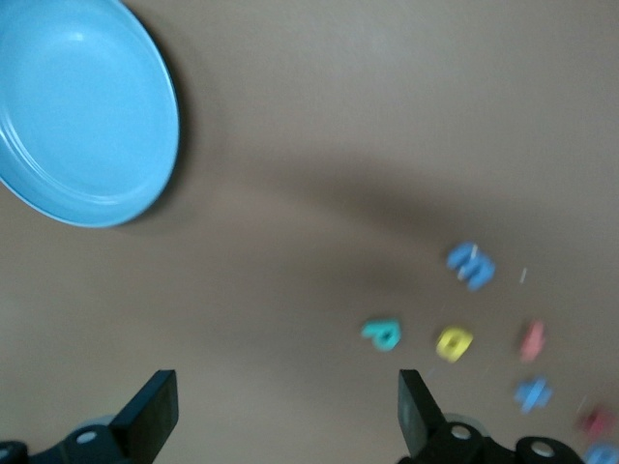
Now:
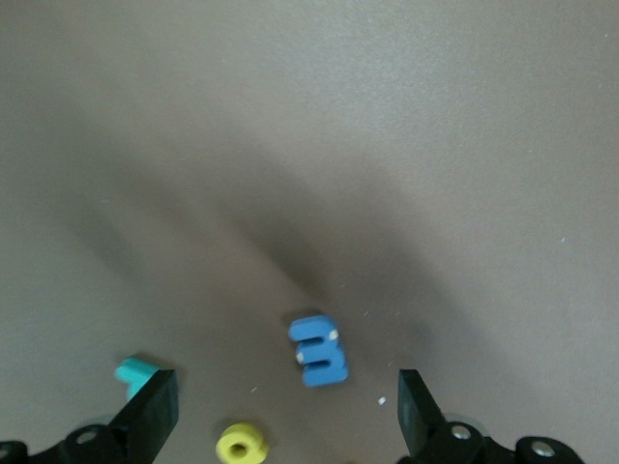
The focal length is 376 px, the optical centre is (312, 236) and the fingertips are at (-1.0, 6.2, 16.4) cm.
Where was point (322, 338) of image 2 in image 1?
[468, 256]
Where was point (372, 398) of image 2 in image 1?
[518, 276]
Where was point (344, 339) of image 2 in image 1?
[484, 246]
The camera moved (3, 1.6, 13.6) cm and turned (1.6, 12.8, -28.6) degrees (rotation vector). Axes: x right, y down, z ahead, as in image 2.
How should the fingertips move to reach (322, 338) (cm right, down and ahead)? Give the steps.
In image 1: (468, 256)
Lens distortion: small
With the camera's turn undone = (468, 256) rotated by (-1.6, -12.8, 28.6) degrees = (351, 313)
Disparity in x = 351 - 322 = 29 px
Pixels from centre = 351 - 312 = 39 px
Depth = (focal length * move right - pixels from centre * move ahead) / disparity = (376 * 3 - 39 * 13.6) / 29 = (1128 - 530.4) / 29 = 597.6 / 29 = 20.6 cm
Right of the camera = (x - centre x) * depth / focal length = (322 - 312) * 20.6 / 376 = 0.5 cm
Down from the camera = (y - centre y) * depth / focal length = (338 - 236) * 20.6 / 376 = 5.6 cm
From the fingertips = (right, down, depth) - fingertips = (0.5, 5.6, 20.6) - (-1.0, 6.2, 16.4) = (1.5, -0.6, 4.2) cm
If I closed now, would that point be between the fingertips? no
